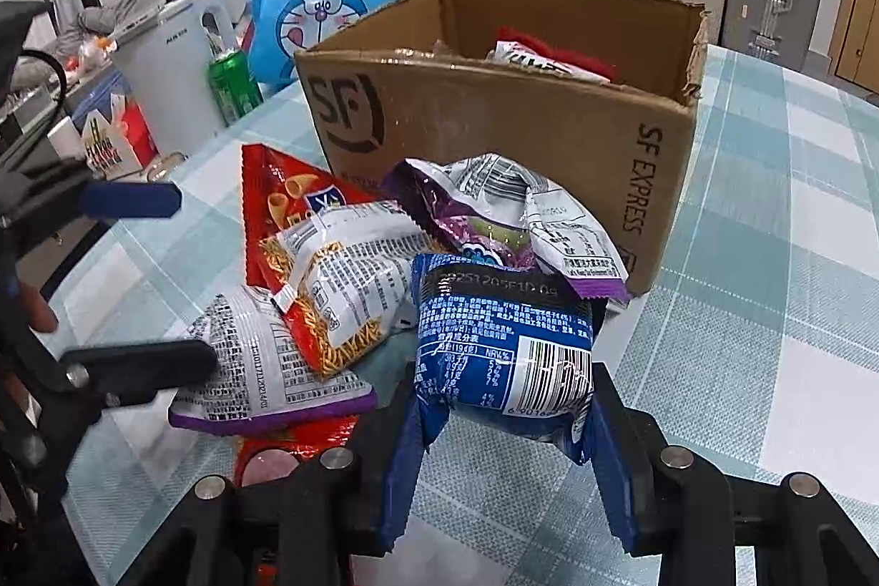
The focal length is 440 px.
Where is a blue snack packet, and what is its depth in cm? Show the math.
Pixel: (506, 339)
Endpoints: (417, 354), (590, 362)
Apparent span = √((590 - 417)² + (362 - 354)²) = 173 px
True span ≈ 4.2 cm
Depth = focal length × true span / apparent span = 440 × 4.2 / 173 = 10.7 cm
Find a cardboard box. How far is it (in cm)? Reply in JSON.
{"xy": [382, 100], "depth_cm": 19.9}
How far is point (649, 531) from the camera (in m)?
0.062
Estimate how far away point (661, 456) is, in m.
0.077
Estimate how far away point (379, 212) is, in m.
0.201
